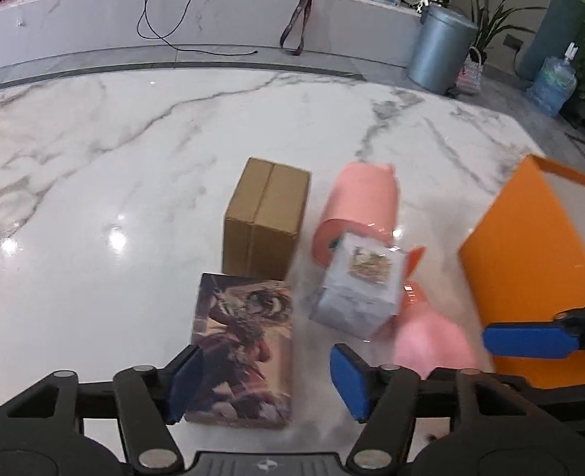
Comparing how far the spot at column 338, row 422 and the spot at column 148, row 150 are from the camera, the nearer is the spot at column 338, row 422.
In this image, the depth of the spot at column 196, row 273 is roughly 9.7in.
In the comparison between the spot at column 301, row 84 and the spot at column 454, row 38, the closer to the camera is the spot at column 301, row 84.
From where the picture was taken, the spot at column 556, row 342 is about 5.5in away.
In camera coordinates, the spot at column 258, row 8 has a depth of 53.5in.
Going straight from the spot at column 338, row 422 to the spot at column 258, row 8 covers 63.5in.
